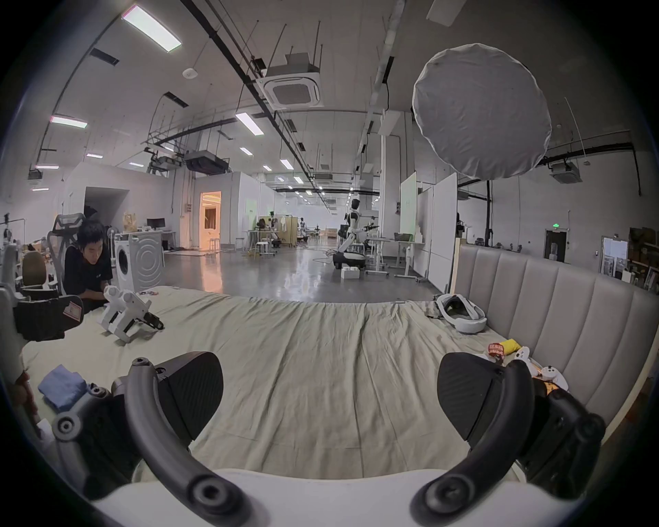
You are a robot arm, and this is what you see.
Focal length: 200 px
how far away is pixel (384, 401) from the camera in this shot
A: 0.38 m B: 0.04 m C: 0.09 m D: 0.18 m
A: 0.38 m
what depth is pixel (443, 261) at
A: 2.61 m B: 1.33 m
A: 2.61 m
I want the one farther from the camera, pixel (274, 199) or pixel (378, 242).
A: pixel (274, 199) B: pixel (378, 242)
A: pixel (274, 199)
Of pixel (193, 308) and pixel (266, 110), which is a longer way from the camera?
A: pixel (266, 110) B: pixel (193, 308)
A: pixel (266, 110)
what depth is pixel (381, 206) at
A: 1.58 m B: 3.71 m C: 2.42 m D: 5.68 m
D: 5.68 m
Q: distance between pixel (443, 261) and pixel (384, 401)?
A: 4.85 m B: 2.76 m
B: 2.76 m
